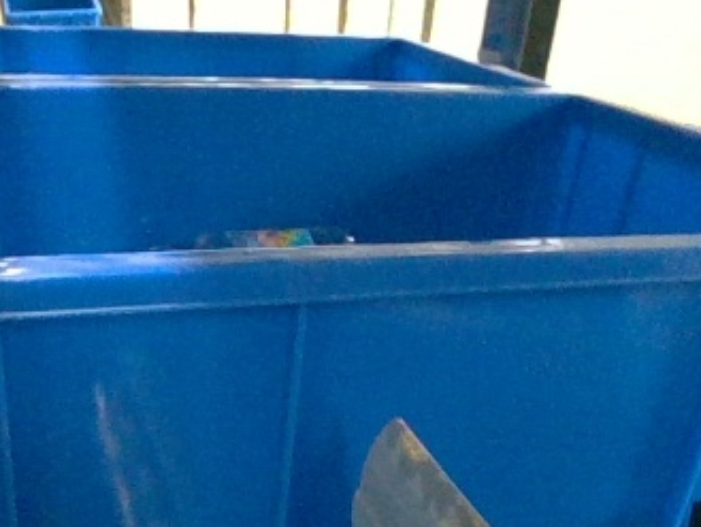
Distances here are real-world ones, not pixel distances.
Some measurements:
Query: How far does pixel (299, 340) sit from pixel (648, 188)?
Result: 0.410 metres
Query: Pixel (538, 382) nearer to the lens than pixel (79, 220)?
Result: Yes
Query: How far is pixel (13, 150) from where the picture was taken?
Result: 0.559 metres
